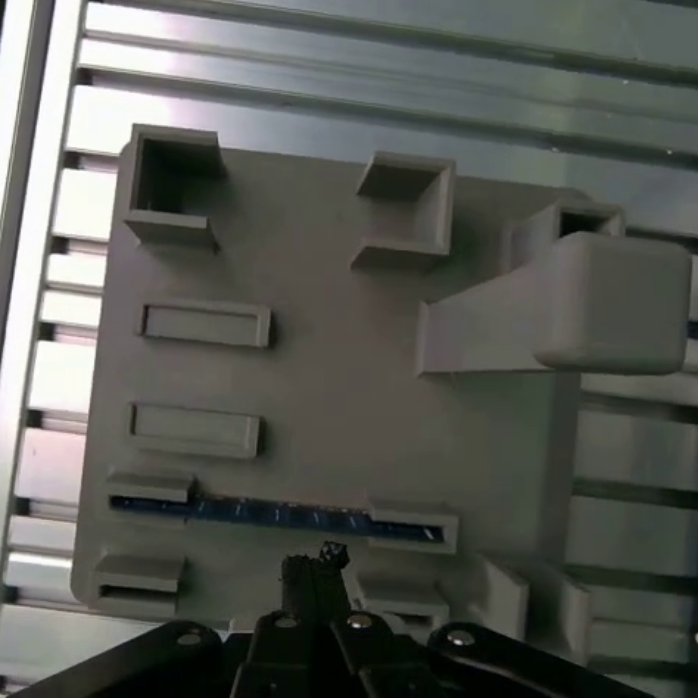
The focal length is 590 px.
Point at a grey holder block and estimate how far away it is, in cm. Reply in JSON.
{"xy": [579, 308], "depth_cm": 12.2}
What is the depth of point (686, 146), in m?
0.273
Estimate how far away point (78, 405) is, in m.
0.262
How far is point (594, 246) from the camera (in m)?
0.123
